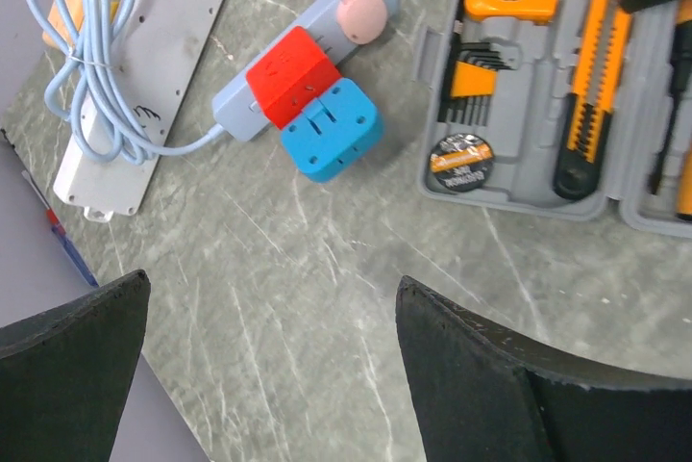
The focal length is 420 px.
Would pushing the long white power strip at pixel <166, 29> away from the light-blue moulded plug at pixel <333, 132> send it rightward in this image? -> no
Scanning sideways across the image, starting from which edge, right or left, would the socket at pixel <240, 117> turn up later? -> right
